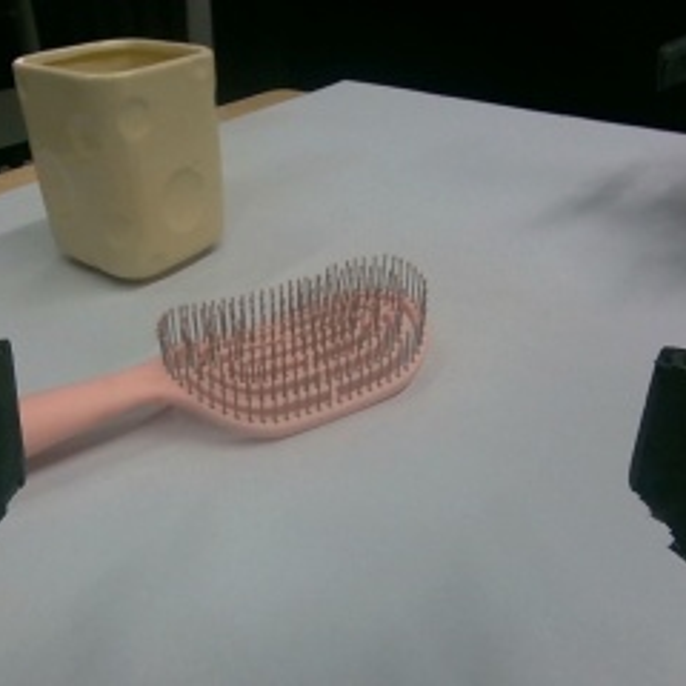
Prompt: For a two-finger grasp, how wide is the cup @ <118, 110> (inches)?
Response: Roughly 3.8 in.

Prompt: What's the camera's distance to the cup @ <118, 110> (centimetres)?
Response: About 28.5 cm.

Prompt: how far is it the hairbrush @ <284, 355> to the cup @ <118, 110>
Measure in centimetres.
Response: Roughly 13.7 cm.

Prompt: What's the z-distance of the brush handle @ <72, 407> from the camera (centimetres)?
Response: Roughly 22.5 cm.

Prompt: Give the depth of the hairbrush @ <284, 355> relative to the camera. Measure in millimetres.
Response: Somewhere near 266 mm.

